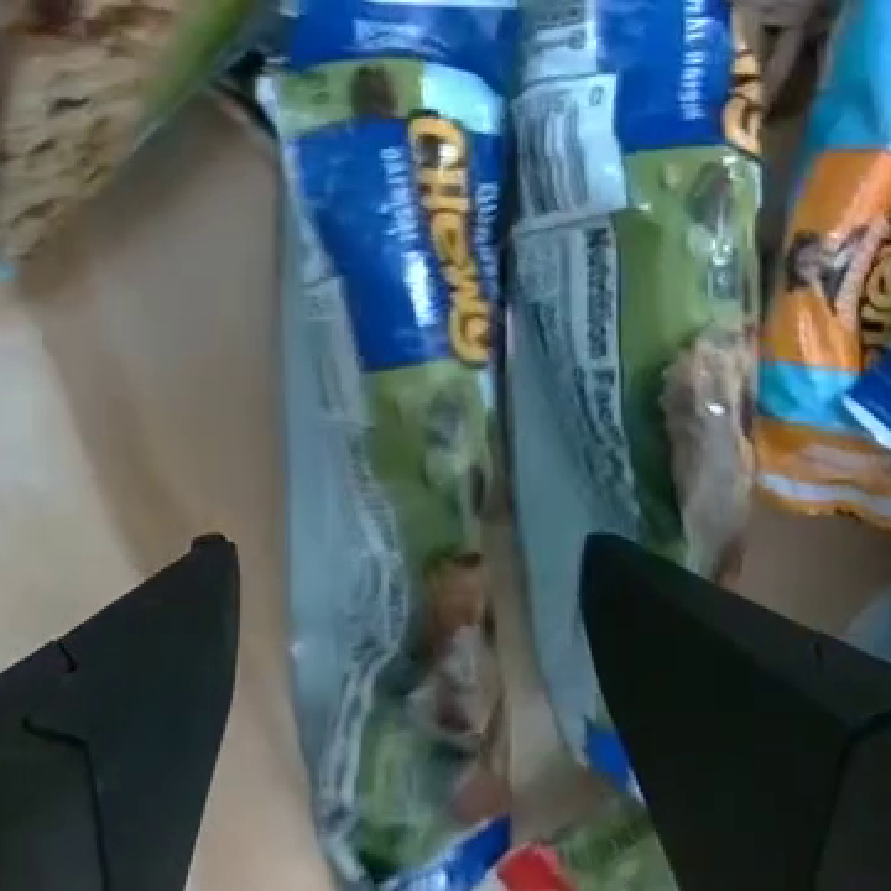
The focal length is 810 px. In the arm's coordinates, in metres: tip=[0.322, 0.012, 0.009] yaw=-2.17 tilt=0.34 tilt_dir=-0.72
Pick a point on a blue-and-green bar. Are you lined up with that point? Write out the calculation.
Blue-and-green bar: pixel (399, 446)
Going straight down, the gripper lands at: (432, 577)
Offset right in the picture: about -0.005 m
Offset up in the picture: about 0.018 m
Picture right, in the arm's axes = (cos(yaw), sin(yaw)) = (cos(-2.17), sin(-2.17)) = (-0.564, -0.826)
Picture up, in the arm's axes = (-sin(yaw), cos(yaw)) = (0.826, -0.564)
Move = offset right * picture right + offset up * picture up = -0.005 * (-0.564, -0.826) + 0.018 * (0.826, -0.564) = (0.018, -0.006) m
Target = tip + move = (0.322, 0.012) + (0.018, -0.006) = (0.340, 0.006) m
Length of the move = sqrt(0.018^2 + (-0.006)^2) = 0.019 m
Lined up (within 0.02 m)? 0.019 < 0.02, so yes
